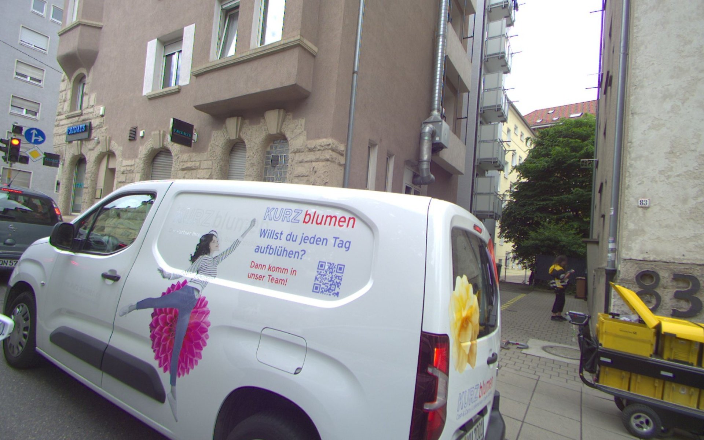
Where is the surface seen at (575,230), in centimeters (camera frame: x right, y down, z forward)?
(1116, 0, 1820)

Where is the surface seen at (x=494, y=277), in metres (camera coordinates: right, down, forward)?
(0.82, 0.27, 2.10)

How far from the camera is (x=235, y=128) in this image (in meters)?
9.25

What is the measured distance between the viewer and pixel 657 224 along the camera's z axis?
4.72 meters

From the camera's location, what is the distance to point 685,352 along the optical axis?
3601 mm

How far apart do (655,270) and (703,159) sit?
1442 mm

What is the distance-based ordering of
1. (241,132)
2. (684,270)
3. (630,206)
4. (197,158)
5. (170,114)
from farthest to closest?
(170,114)
(197,158)
(241,132)
(630,206)
(684,270)

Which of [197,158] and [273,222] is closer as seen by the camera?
[273,222]

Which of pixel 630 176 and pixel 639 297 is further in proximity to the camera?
pixel 630 176

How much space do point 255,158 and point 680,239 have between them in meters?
8.01

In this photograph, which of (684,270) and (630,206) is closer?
(684,270)

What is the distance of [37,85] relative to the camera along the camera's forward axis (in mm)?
29081

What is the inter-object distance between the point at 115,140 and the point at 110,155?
2.78 ft

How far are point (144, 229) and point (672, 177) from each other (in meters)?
5.99

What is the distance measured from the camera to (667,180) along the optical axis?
469 centimetres

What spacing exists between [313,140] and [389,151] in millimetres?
2679

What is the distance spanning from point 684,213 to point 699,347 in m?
1.83

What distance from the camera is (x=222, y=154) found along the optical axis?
9684mm

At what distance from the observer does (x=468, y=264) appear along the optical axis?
5.73 feet

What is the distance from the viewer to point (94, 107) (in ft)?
45.2

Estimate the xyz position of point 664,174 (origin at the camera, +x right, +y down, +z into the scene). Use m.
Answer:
(4.04, -0.70, 4.70)

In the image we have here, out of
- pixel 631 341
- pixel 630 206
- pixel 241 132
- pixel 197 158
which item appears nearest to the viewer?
pixel 631 341

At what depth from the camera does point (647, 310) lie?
3728mm
